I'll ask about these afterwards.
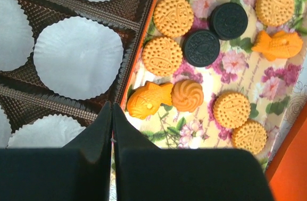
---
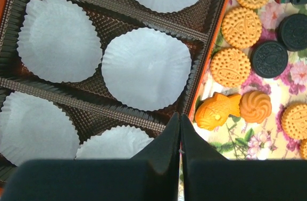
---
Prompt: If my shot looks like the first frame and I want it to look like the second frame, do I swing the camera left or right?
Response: left

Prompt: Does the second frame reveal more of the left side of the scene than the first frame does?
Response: yes

